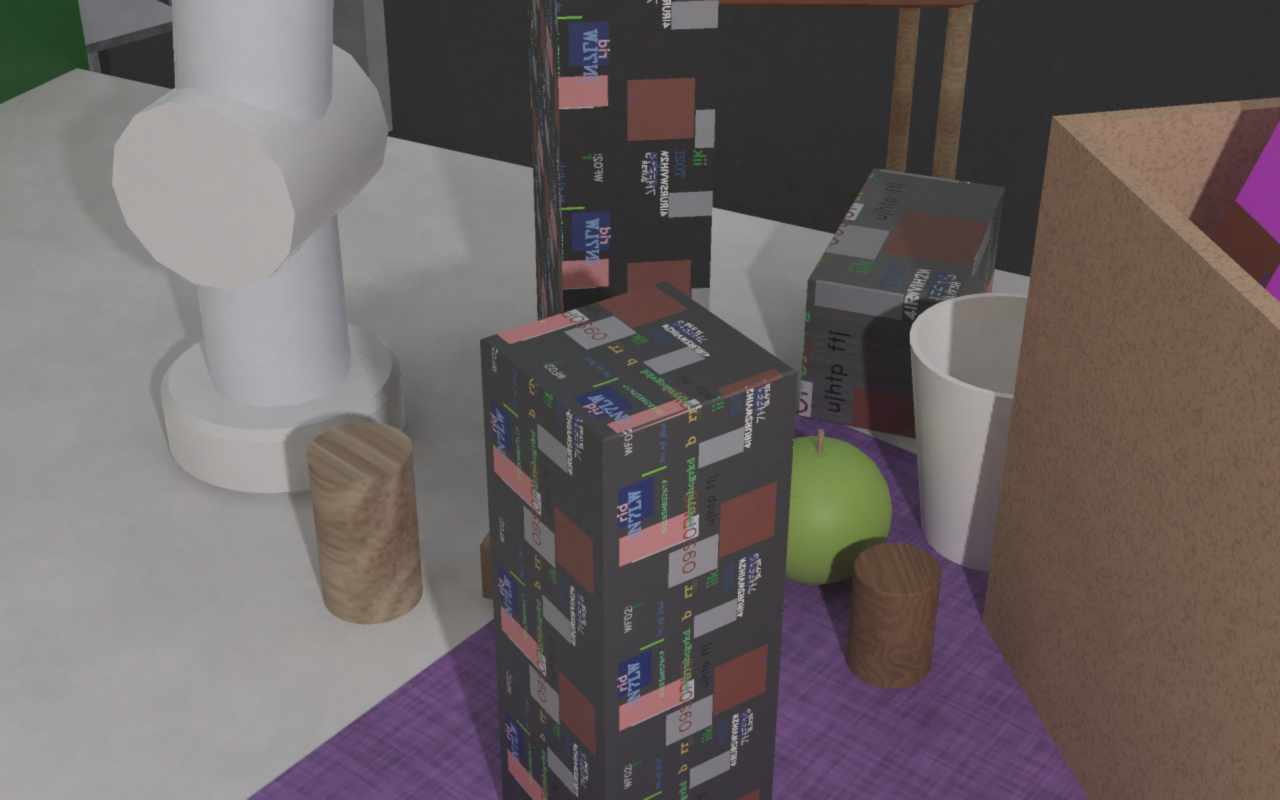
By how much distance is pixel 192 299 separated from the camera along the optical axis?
3.088 ft

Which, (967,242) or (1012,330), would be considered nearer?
(1012,330)

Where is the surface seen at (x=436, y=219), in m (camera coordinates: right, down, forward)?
(-0.120, -0.106, 1.026)

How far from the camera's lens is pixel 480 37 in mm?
3157

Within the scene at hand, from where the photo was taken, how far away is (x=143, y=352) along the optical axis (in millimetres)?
893

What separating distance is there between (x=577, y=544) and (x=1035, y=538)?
22.0cm

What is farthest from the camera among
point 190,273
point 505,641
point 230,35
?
point 190,273

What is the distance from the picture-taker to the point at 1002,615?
687mm

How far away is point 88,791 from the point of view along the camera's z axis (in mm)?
628

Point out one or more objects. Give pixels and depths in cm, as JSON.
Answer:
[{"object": "cylinder", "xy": [893, 615], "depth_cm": 65.6}]

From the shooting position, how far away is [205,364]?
81.5 centimetres

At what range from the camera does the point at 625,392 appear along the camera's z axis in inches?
19.28

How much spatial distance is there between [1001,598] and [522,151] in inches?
83.43

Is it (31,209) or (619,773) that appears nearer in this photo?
(619,773)

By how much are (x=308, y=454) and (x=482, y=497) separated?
11.8 centimetres

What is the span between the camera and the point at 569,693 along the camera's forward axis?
538 millimetres

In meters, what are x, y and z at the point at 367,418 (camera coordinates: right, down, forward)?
(-0.123, 0.008, 0.786)

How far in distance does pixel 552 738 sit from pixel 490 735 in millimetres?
98
